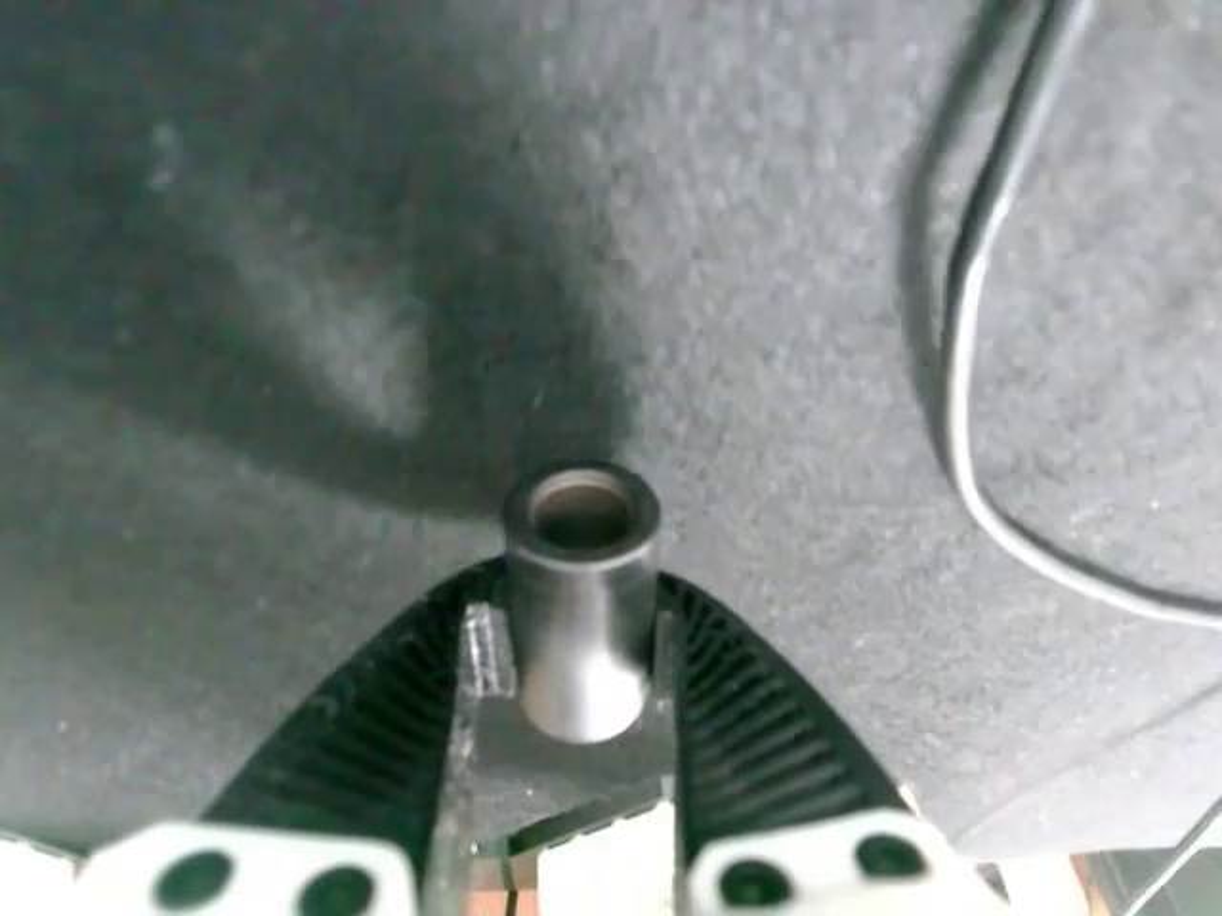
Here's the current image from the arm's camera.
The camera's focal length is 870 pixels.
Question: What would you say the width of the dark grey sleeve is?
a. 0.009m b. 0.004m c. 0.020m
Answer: c

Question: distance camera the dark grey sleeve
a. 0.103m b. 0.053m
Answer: a

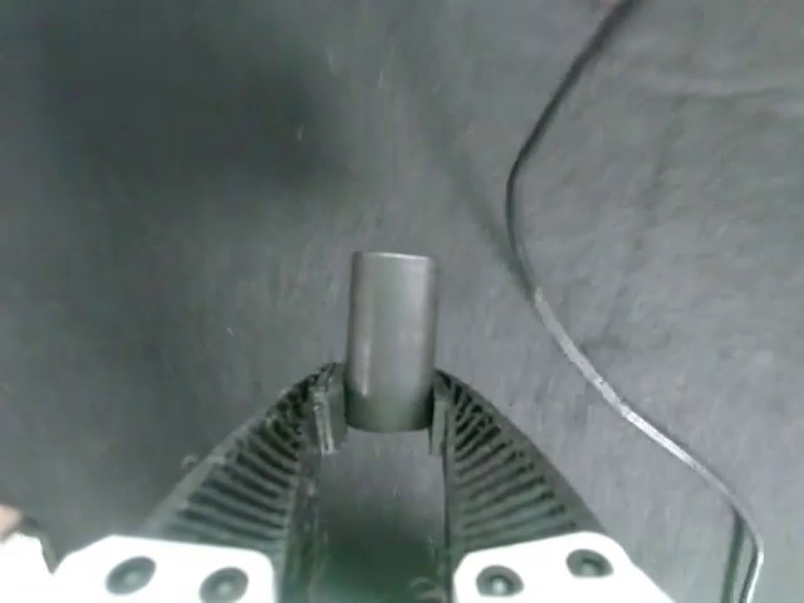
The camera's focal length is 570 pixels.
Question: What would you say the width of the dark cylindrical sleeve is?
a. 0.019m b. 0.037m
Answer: a

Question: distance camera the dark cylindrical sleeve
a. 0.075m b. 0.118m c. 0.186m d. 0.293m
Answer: b

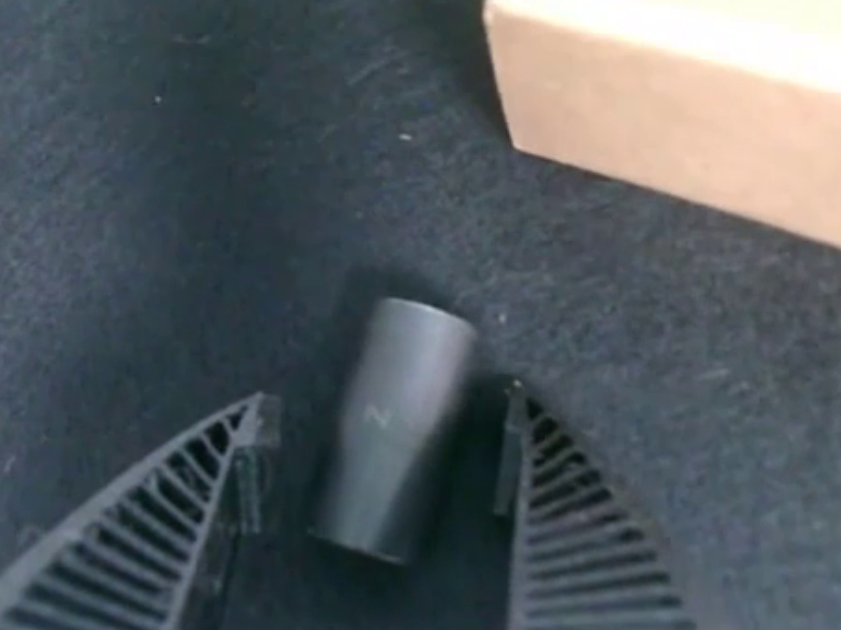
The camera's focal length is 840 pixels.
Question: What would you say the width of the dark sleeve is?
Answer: 0.017m.

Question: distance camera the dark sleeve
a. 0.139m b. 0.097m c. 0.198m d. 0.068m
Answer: a

